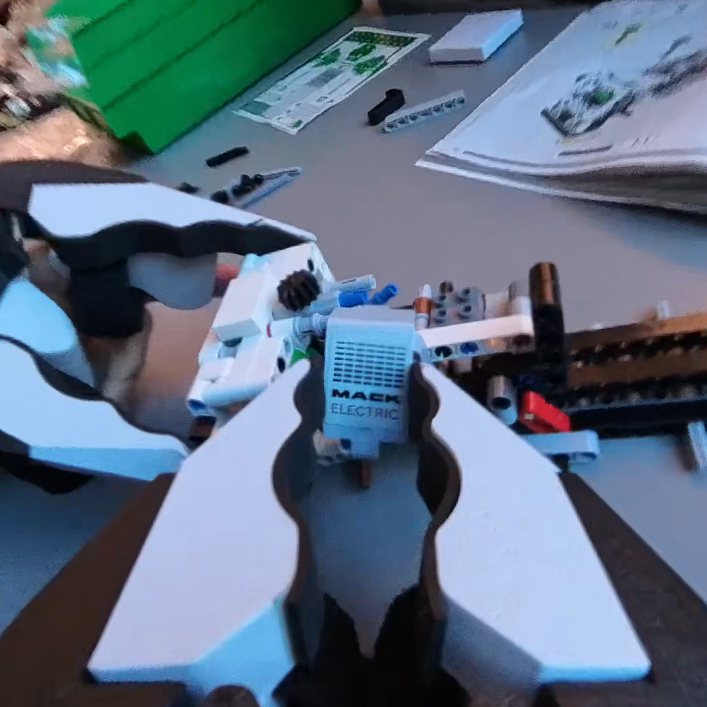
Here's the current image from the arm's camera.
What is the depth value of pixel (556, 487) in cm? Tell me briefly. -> Relative to the camera, pixel (556, 487) sits at a depth of 8.7 cm.
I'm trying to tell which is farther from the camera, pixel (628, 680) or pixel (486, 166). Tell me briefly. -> From the camera's viewpoint, the farther of pixel (628, 680) and pixel (486, 166) is pixel (486, 166).
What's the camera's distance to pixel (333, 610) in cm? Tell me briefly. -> Along the camera's viewing axis, pixel (333, 610) is 15.9 cm out.
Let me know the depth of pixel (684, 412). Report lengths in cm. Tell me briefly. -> Pixel (684, 412) sits 15.8 cm from the camera.
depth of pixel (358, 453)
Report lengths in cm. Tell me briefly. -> The camera sees pixel (358, 453) at a depth of 14.8 cm.
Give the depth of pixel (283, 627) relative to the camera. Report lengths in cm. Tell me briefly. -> From the lens, pixel (283, 627) is about 6.5 cm away.
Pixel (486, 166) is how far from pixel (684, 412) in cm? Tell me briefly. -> The real-world distance between pixel (684, 412) and pixel (486, 166) is approximately 18.8 cm.
